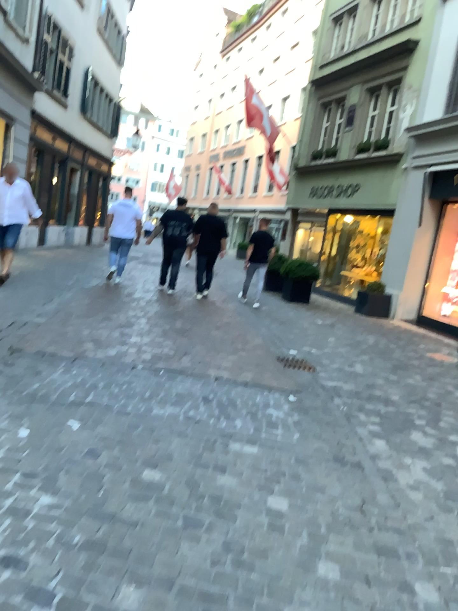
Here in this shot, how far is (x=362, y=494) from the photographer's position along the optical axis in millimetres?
2826

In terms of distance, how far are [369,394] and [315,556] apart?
3.01 m

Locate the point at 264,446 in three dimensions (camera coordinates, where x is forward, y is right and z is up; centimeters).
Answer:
(322, 23, -93)

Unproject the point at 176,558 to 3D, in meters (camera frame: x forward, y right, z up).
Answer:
(1.96, -0.20, -1.00)

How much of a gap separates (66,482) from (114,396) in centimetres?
130

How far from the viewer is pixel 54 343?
4.82 metres

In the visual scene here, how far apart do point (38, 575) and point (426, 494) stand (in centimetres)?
220

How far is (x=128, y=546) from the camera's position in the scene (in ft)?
6.48

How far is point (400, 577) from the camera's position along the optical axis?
2121 millimetres

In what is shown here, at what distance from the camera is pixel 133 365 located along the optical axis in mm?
4555

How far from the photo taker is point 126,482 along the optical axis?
96.7 inches

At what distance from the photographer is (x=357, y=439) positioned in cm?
371

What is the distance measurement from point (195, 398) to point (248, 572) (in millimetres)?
1987

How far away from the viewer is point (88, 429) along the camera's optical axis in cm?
299

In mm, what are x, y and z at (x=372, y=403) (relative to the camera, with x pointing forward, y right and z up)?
(4691, 1327, -963)

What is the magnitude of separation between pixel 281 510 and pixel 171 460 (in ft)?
2.15

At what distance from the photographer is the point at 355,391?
4992 mm
